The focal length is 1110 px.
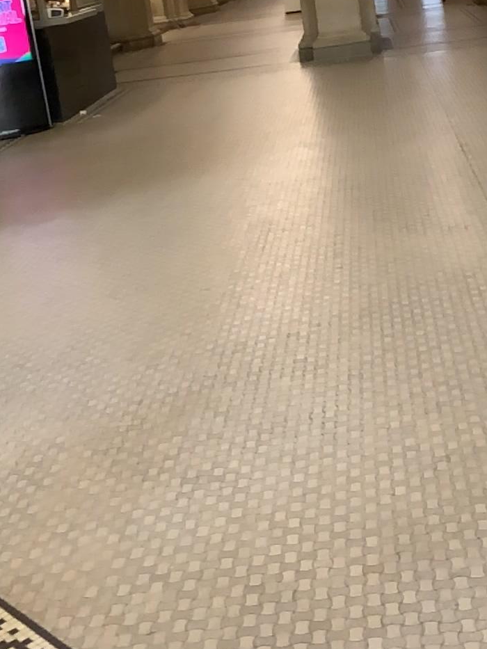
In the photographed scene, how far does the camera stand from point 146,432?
3.56 meters

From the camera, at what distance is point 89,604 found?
2.69m

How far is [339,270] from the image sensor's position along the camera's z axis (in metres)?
4.81

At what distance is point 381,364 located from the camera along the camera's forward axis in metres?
3.81

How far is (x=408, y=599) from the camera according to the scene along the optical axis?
252 cm

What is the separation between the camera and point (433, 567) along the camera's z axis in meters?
2.62

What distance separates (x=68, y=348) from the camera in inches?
172

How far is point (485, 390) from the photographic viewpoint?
3.49 m

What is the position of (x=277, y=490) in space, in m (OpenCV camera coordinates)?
(0.09, 0.45, 3.09)

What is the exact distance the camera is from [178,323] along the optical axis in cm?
449
